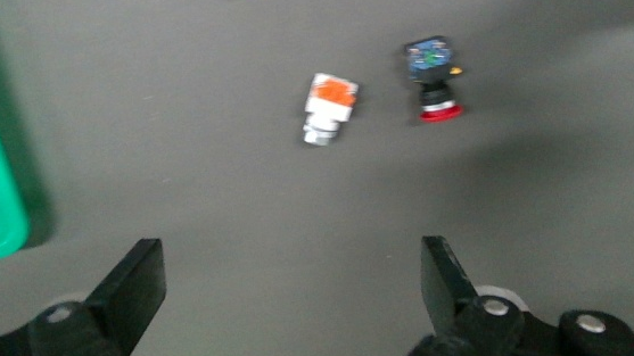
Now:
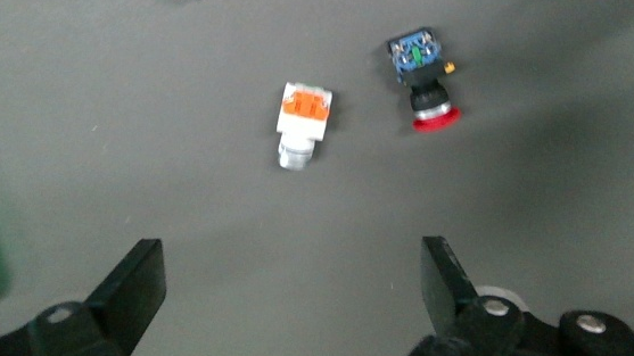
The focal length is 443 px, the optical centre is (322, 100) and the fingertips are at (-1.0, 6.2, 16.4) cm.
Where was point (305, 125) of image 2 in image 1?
[332, 109]
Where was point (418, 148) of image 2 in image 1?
[423, 137]
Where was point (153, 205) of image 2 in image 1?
[190, 169]
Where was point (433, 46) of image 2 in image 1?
[444, 51]
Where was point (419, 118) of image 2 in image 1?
[426, 111]
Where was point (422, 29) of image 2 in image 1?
[436, 37]
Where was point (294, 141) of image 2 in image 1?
[321, 121]
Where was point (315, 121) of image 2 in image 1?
[341, 106]
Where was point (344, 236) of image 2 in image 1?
[353, 208]
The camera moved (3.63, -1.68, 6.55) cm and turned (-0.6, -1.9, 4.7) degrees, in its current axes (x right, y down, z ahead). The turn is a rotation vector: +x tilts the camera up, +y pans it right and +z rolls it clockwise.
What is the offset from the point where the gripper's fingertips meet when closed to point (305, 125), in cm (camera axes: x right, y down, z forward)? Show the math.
Same point in image 1: (332, 109)
Lens distortion: small
Without the rotation = (332, 109) rotated by (0.6, 1.9, -4.7) degrees = (347, 103)
Disparity in x = 347 - 305 = 42 px
Pixels from centre = 347 - 322 = 25 px
Depth = (focal length · move right - pixels from centre · move ahead) / disparity = (443 · 3.63 - 25 · 6.55) / 42 = (1608.09 - 163.75) / 42 = 1444.34 / 42 = 34.4 cm
Right of the camera = (x - centre x) · depth / focal length = (305 - 322) · 34.4 / 443 = -1.3 cm
Down from the camera = (y - centre y) · depth / focal length = (125 - 100) · 34.4 / 443 = 1.9 cm
Offset = (right, down, depth) - fingertips = (-1.3, 1.9, 34.4) - (-1.0, 6.2, 16.4) = (-0.3, -4.3, 18.0) cm
Between the fingers? no
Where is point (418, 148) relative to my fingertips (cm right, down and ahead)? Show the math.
Same point in image 1: (423, 137)
Lens distortion: small
Without the rotation = (423, 137) rotated by (0.6, 1.9, -4.7) degrees = (441, 124)
Disparity in y = 124 - 148 = -24 px
Pixels from centre = 124 - 100 = 24 px
Depth = (focal length · move down - pixels from centre · move ahead) / disparity = (443 · (-1.68) - 24 · 6.55) / (-24) = (-744.24 - 157.2) / (-24) = -901.44 / (-24) = 37.6 cm
Right of the camera = (x - centre x) · depth / focal length = (418 - 322) · 37.6 / 443 = 8.1 cm
Down from the camera = (y - centre y) · depth / focal length = (148 - 100) · 37.6 / 443 = 4.1 cm
Offset = (right, down, depth) - fingertips = (8.1, 4.1, 37.6) - (-1.0, 6.2, 16.4) = (9.1, -2.1, 21.2) cm
Between the fingers? no
